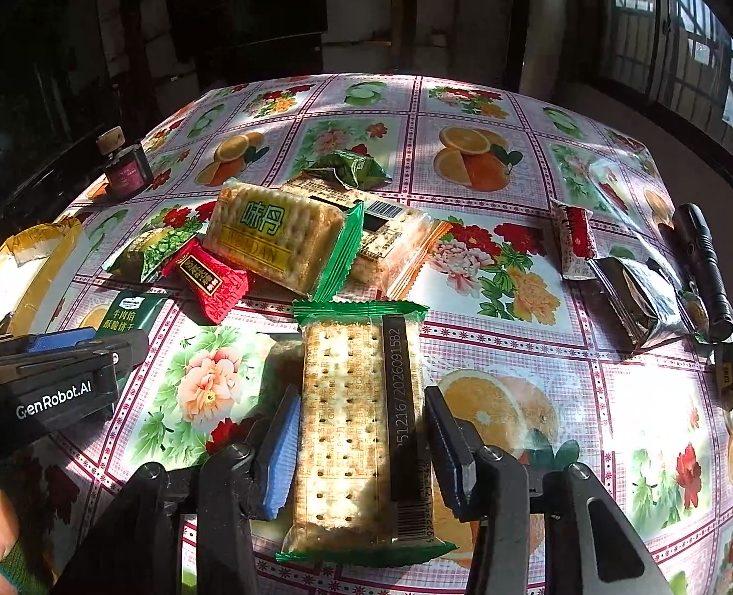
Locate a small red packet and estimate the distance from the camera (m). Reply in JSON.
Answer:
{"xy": [577, 237], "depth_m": 0.177}

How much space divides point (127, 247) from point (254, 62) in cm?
244.2

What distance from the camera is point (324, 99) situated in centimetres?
31.3

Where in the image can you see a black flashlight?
(702, 267)

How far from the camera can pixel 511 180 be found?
0.732 feet

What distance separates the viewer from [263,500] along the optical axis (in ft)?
0.201

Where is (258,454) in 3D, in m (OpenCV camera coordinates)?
(-0.030, 0.044, 0.074)

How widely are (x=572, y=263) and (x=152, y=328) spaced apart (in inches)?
10.73

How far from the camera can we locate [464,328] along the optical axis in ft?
0.493

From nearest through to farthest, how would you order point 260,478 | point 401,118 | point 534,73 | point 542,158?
point 260,478 < point 542,158 < point 401,118 < point 534,73

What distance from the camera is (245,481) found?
65mm

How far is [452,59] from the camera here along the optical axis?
1.481m

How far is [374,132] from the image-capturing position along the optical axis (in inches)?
10.48

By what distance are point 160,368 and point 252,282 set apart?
2.82 inches

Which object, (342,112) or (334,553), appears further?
(342,112)

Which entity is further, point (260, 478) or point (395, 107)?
point (395, 107)

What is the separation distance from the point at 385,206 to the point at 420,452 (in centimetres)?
13.9

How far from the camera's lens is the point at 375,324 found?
5.01 inches

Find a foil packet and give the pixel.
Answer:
[637,297]

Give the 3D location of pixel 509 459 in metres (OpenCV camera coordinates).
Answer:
(0.039, 0.044, 0.069)
